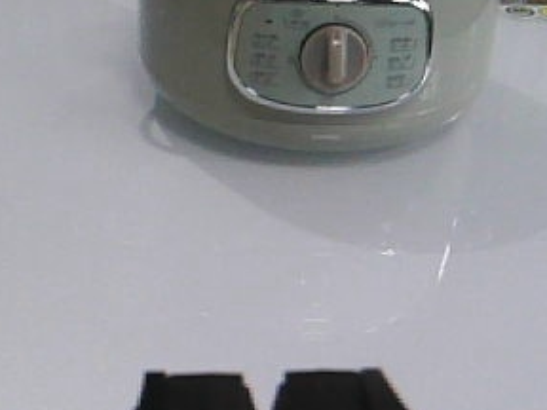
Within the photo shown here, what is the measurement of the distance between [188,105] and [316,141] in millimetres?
86

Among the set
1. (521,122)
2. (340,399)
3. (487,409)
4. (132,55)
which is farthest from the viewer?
(132,55)

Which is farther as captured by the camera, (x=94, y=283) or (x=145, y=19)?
(x=145, y=19)

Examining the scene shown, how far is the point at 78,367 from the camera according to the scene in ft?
1.44

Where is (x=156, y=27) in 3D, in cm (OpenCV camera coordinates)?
(-7.4, -11.2, 58.8)

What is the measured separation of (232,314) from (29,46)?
0.35 metres

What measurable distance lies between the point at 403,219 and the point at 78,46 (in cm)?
31.8

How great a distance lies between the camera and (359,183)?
1.917 feet

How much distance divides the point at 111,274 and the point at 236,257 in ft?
0.23

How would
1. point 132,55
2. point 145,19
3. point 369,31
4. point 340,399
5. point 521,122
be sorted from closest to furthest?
point 340,399 < point 369,31 < point 145,19 < point 521,122 < point 132,55

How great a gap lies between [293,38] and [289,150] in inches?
4.08

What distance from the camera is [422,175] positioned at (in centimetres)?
59.7

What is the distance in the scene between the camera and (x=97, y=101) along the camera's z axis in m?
0.66

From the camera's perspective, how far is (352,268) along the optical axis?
1.669ft

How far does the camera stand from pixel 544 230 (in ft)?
1.80

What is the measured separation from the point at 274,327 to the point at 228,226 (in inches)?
3.61

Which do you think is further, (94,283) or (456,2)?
(456,2)

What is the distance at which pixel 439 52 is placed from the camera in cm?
55.8

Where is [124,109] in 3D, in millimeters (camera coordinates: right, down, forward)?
(-104, -67, 650)

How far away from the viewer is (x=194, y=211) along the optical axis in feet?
1.80

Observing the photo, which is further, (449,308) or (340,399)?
(449,308)

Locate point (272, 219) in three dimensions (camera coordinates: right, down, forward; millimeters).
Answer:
(-1, 8, 545)

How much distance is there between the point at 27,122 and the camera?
62.9cm
